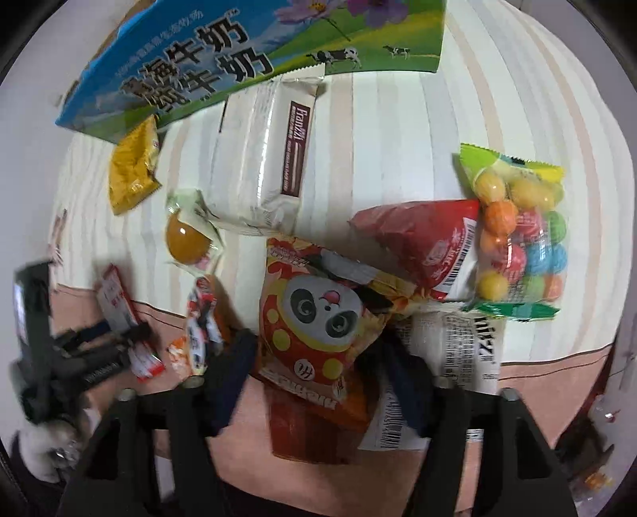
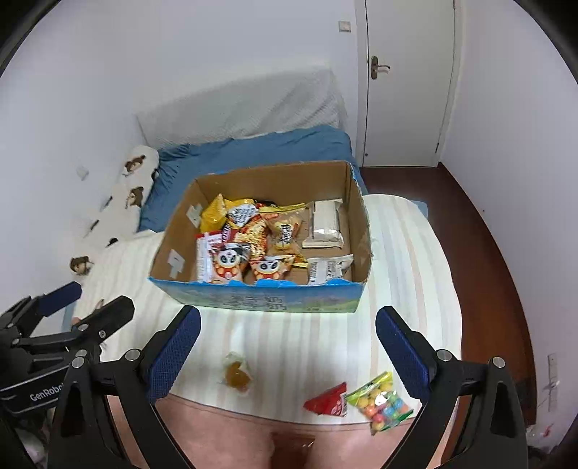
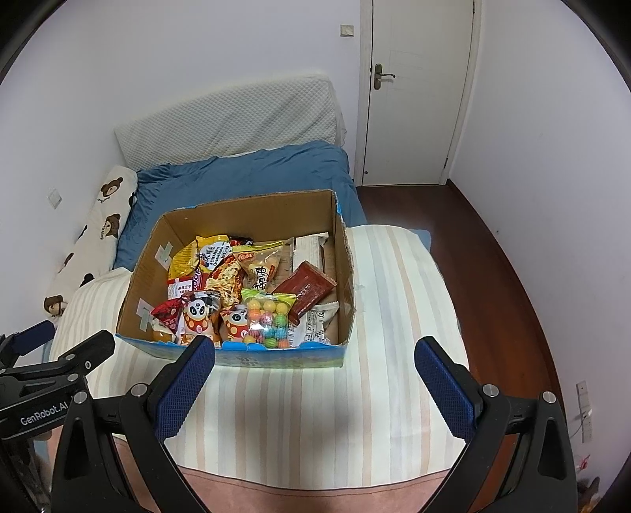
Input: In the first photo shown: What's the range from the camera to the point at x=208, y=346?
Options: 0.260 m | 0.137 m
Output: 0.137 m
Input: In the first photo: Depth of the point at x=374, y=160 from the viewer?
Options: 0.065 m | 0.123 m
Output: 0.123 m
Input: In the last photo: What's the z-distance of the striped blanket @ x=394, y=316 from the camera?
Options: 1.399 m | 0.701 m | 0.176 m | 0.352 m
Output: 0.352 m
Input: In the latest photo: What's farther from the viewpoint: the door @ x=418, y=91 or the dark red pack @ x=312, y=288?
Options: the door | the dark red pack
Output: the door
